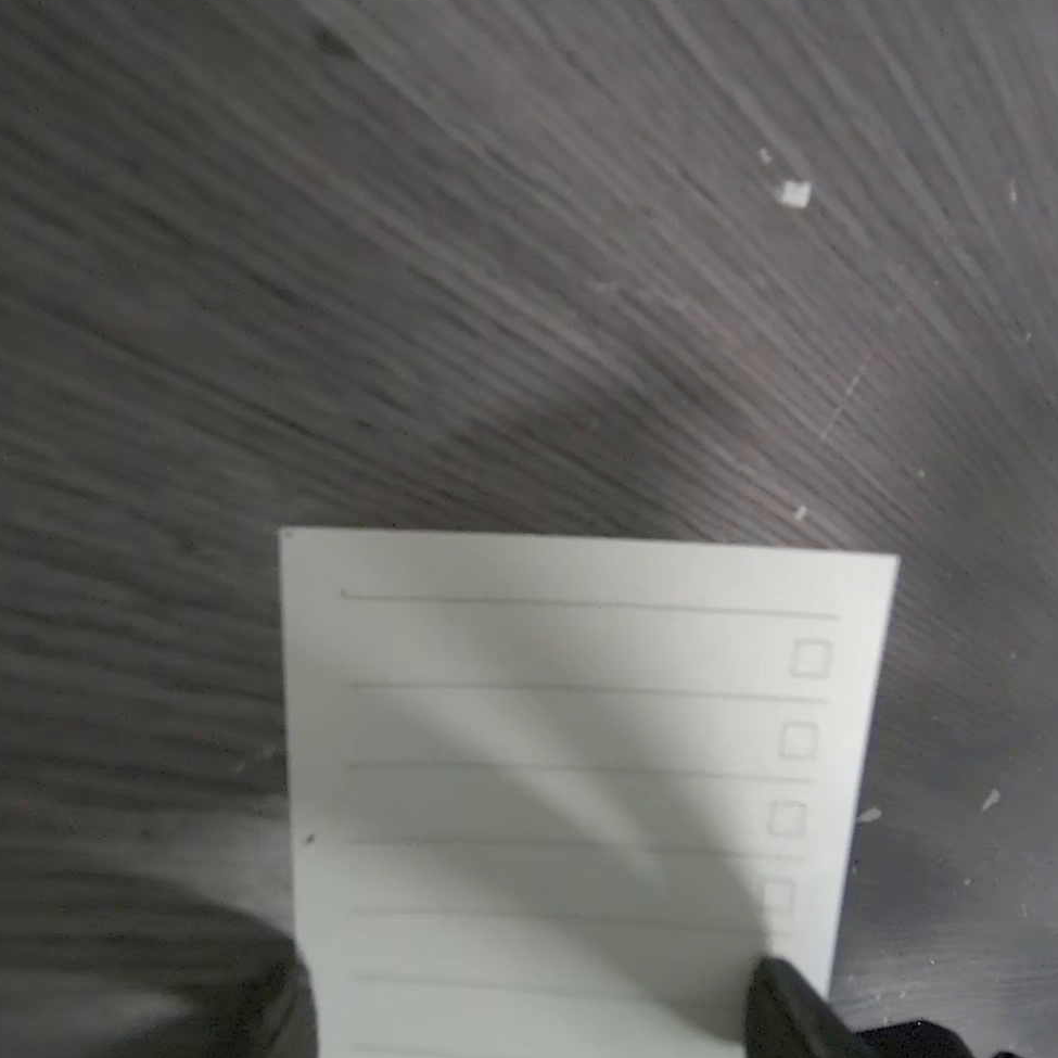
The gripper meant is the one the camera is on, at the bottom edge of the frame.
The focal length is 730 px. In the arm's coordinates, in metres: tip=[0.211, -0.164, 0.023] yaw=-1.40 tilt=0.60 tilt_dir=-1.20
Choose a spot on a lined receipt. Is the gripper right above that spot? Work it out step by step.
Lined receipt: at (571, 777)
Spot straight below the gripper: (518, 1002)
Error right in the image ≈ 0.009 m
Error up in the image ≈ 0.028 m
Image right, in the arm's axes = (cos(yaw), sin(yaw)) = (cos(-1.40), sin(-1.40)) = (0.170, -0.985)
Image up, in the arm's axes = (-sin(yaw), cos(yaw)) = (0.985, 0.170)
Move = error right · image right + error up · image up = 0.009 · (0.170, -0.985) + 0.028 · (0.985, 0.170) = (0.029, -0.004) m
Goal = tip + move = (0.211, -0.164) + (0.029, -0.004) = (0.240, -0.168) m
Distance to move = √(0.029² + (-0.004)²) = 0.029 m
Lined up (within 0.02 m)? 0.029 ≥ 0.02, so no
